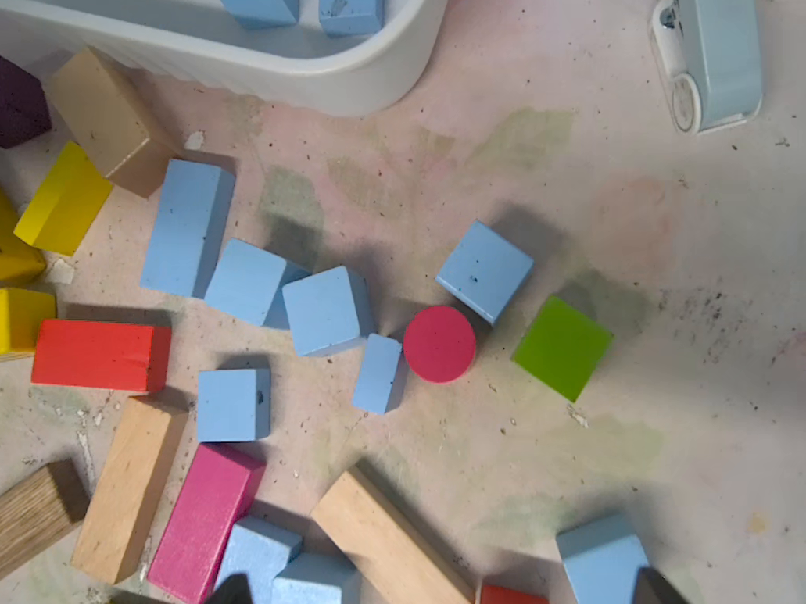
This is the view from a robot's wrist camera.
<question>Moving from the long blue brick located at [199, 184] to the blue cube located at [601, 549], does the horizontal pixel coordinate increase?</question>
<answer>Yes.</answer>
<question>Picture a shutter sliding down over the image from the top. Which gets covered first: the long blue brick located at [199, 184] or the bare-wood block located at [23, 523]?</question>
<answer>The long blue brick.</answer>
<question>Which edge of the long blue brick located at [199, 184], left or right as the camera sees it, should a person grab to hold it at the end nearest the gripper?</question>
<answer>Right.</answer>
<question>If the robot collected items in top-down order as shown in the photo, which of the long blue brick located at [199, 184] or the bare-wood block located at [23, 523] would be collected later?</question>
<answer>The bare-wood block.</answer>
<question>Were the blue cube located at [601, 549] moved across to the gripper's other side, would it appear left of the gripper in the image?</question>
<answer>Yes.</answer>
